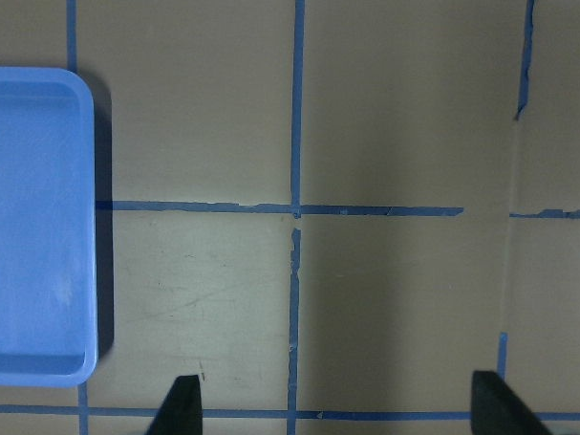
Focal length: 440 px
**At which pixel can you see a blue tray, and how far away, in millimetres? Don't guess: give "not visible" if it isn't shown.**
(38, 231), 488 mm

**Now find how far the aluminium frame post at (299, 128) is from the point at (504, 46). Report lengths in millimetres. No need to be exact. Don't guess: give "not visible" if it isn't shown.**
not visible

